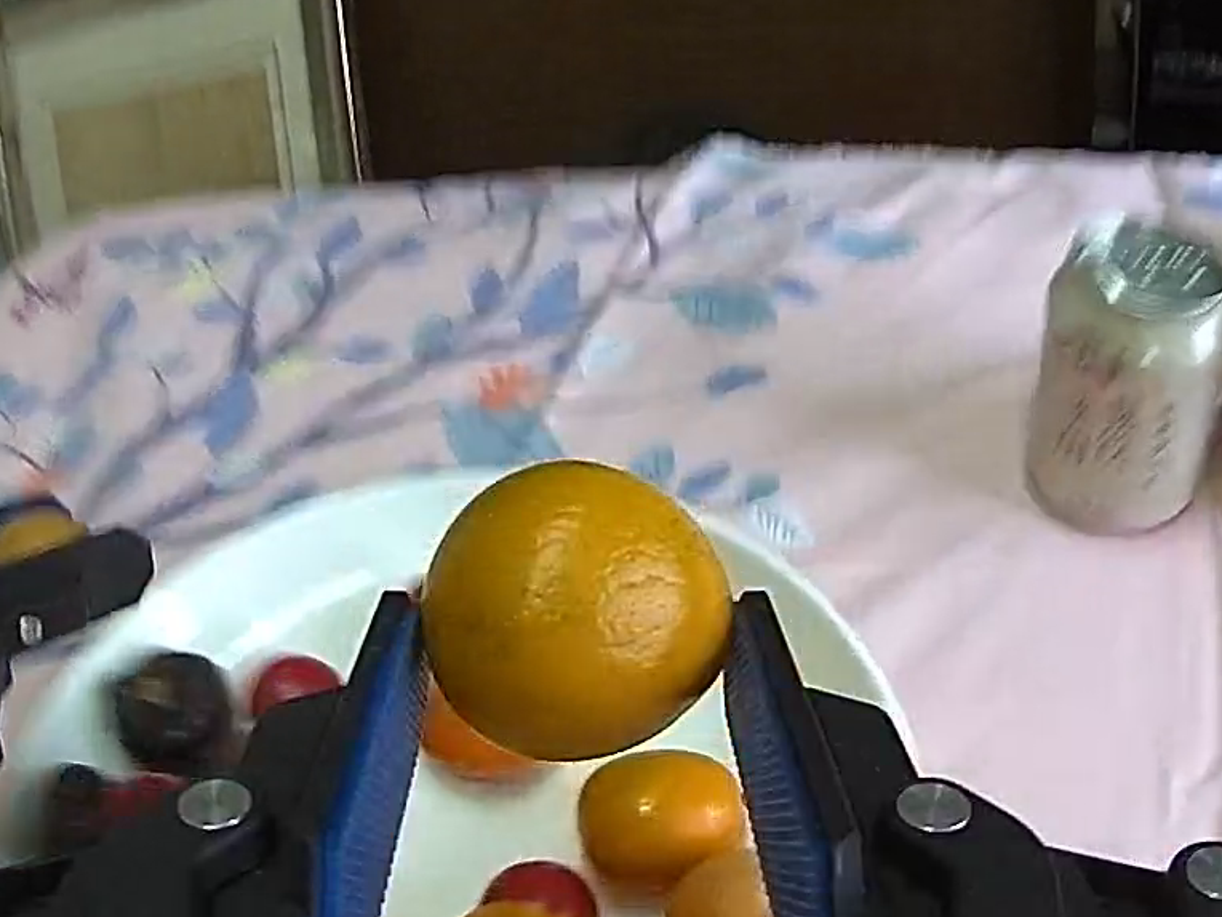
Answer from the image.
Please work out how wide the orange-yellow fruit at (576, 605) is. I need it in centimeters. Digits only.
3.6
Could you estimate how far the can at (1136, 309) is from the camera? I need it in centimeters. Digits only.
25.3
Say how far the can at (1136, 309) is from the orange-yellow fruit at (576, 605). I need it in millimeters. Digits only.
223
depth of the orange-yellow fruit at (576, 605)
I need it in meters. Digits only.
0.106
